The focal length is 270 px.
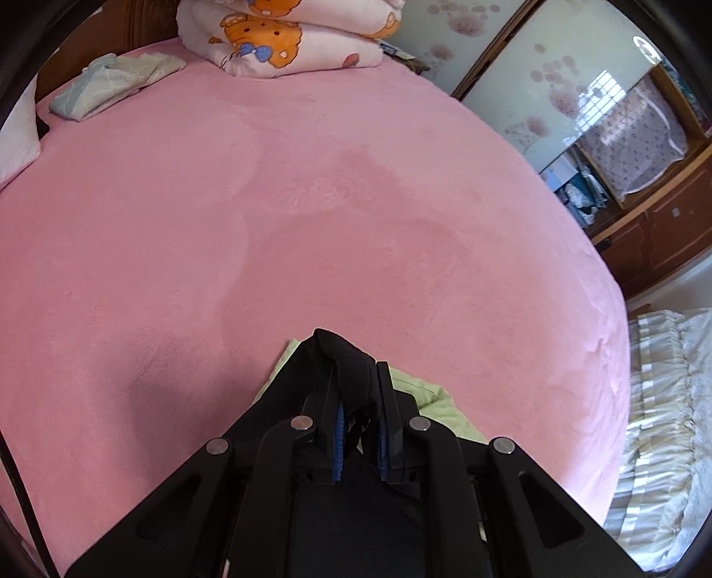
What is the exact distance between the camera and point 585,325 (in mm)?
581

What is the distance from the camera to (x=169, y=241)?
0.900ft

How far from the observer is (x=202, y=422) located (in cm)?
22.5

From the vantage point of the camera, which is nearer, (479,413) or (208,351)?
(208,351)

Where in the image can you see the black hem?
[342,355]

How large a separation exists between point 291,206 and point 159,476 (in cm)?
37.4

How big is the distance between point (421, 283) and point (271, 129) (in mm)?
381

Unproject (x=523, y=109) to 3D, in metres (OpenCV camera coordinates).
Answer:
(1.061, -1.201, 1.144)

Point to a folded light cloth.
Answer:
[106,84]

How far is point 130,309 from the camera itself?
230 mm

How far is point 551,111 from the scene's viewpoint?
1032 mm

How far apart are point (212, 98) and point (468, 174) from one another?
0.630 metres

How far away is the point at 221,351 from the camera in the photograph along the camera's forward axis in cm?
25.9

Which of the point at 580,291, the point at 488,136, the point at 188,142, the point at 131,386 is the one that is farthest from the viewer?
the point at 488,136

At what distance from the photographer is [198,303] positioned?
267mm

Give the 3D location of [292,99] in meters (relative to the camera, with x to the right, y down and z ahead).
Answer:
(-0.139, -0.455, 0.483)

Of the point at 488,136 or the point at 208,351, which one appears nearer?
the point at 208,351

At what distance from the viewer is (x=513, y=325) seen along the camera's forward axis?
43.7cm

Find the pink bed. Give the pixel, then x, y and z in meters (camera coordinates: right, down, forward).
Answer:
(311,200), at (-0.062, -0.147, 0.377)

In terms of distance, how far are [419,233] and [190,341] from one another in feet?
1.205
